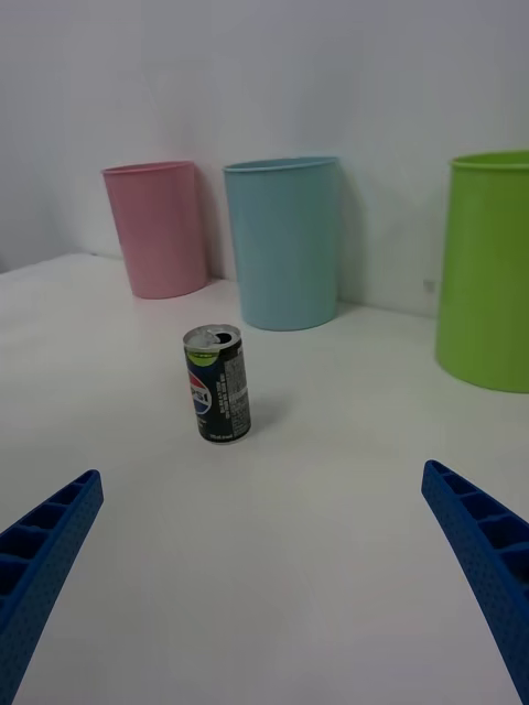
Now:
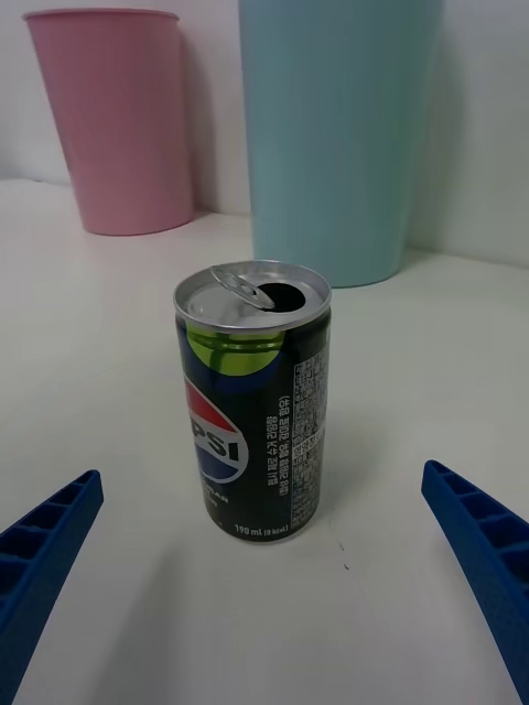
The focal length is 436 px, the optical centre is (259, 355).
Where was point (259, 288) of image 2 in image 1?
[215, 335]
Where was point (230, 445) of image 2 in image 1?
[204, 395]
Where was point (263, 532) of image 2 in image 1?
[221, 437]
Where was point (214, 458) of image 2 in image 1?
[199, 402]
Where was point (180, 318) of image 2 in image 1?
[184, 347]
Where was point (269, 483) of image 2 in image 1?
[220, 411]
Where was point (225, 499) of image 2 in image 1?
[205, 421]
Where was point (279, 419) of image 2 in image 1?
[221, 383]
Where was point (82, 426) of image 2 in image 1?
[141, 404]
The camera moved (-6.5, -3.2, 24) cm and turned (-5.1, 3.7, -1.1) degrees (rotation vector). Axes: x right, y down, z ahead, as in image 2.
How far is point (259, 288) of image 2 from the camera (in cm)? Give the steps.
Match in image 1: (215, 335)
Lens distortion: small
With the camera's turn undone = (215, 335) rotated by (5.1, -3.7, 1.1) degrees = (187, 294)
Shift in x = 187 − 259 = -72 px
Pixels from centre = 187 − 259 = -72 px
Depth = (focal length × move right − pixels from centre × move ahead) / shift = (436 × (-6.5) − (-72) × 24) / (-72) = (-2834 − (-1728)) / (-72) = -1106 / (-72) = 15.4 cm
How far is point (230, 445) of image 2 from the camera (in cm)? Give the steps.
Match in image 1: (204, 395)
Lens distortion: small
With the camera's turn undone = (204, 395) rotated by (5.1, -3.7, 1.1) degrees = (175, 355)
Shift in y = 355 − 445 = -90 px
Pixels from centre = 355 − 355 = 0 px
Depth = (focal length × move down − pixels from centre × move ahead) / shift = (436 × (-3.2) − 0 × 24) / (-90) = (-1395.2 − 0) / (-90) = -1395.2 / (-90) = 15.5 cm
